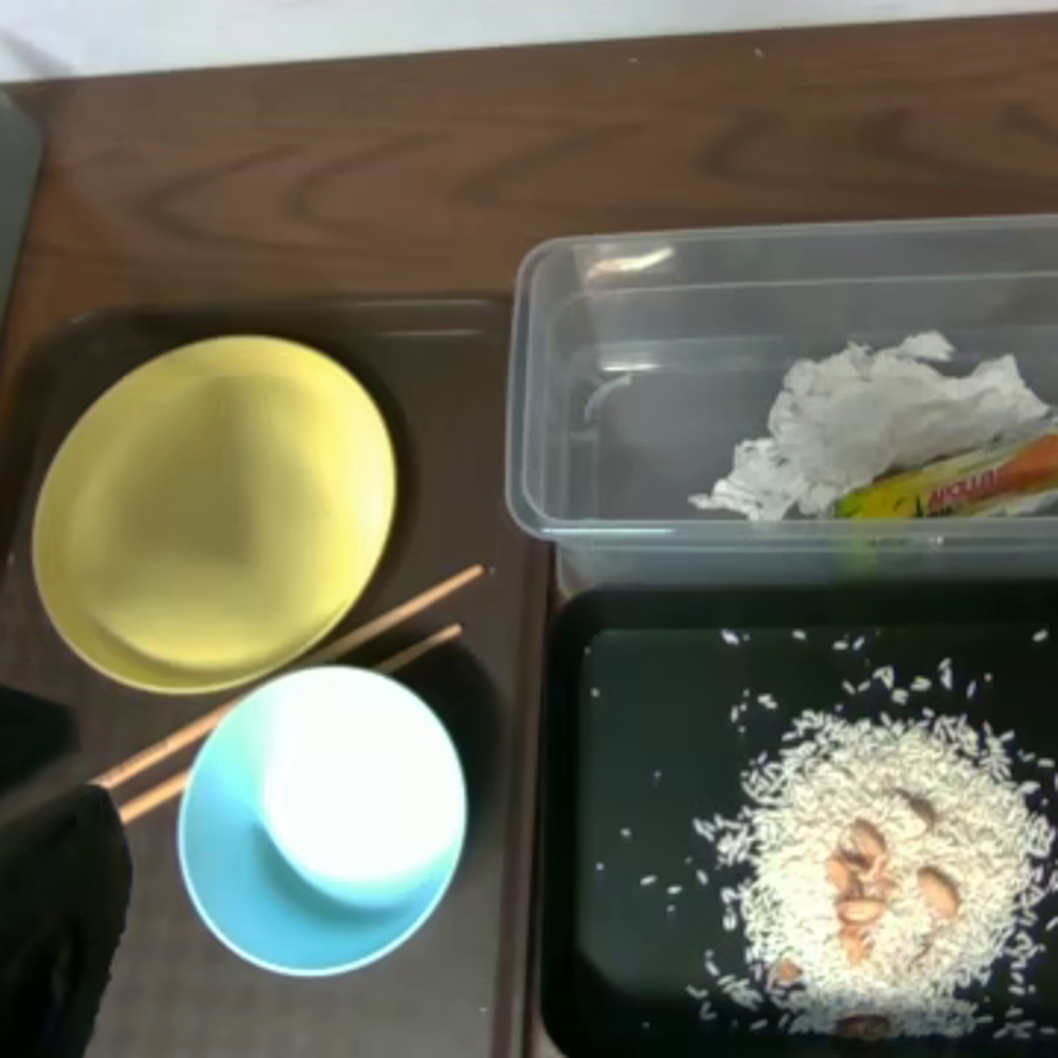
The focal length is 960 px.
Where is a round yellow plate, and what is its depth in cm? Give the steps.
Location: (213, 527)
Opposite edges: (76, 652), (350, 378)
Apparent size = sqrt((350 - 76)**2 + (652 - 378)**2) = 387 px
Physical size ~ 18.7 cm
Distance from the camera = focal length * physical size / apparent size = 960 * 18.7 / 387 = 46.4 cm
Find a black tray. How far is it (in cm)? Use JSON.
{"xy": [648, 750], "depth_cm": 42.3}
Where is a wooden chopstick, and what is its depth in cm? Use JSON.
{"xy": [433, 598], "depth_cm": 45.8}
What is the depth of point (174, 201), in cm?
56.4
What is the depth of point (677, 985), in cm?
39.1
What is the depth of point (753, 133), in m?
0.532
